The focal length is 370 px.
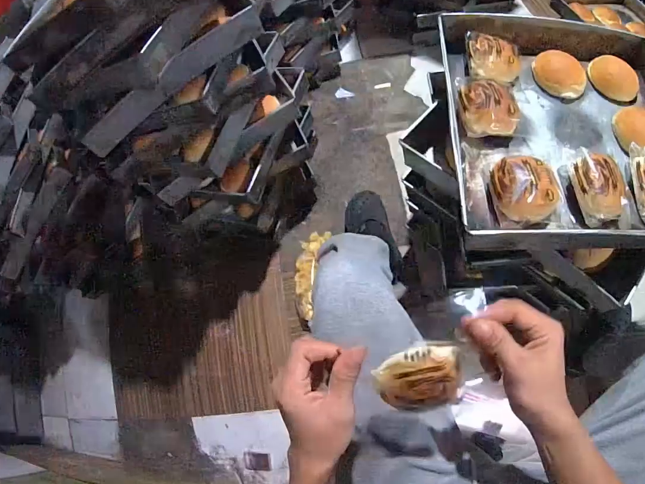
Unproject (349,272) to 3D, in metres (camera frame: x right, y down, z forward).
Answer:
(0.036, 0.041, 0.494)

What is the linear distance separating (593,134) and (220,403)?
116.8cm

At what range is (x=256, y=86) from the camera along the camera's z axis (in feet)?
2.490

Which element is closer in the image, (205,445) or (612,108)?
(612,108)

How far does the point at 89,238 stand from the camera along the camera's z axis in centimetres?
126.2

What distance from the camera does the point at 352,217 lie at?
101.6 centimetres

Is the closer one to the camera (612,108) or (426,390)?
(426,390)

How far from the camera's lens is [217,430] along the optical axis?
100.0 cm

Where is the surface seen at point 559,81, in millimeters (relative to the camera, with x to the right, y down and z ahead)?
(363, -272, 454)

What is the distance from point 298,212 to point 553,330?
91.8 centimetres

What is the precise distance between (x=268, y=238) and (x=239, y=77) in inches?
20.19

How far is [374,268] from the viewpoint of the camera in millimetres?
534

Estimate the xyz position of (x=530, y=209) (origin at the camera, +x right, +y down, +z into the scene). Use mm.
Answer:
(254, -45, 398)

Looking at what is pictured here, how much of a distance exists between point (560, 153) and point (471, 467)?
1.583 feet

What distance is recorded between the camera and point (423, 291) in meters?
0.968

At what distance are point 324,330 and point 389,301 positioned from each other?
0.320 feet

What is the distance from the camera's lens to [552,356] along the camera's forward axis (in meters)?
0.265

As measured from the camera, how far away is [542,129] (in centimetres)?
46.3

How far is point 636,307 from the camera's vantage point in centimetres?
71.1

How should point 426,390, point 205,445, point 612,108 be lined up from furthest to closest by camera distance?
point 205,445 → point 612,108 → point 426,390

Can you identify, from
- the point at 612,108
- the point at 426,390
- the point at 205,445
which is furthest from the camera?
the point at 205,445

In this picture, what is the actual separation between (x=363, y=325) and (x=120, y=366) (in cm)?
114.3
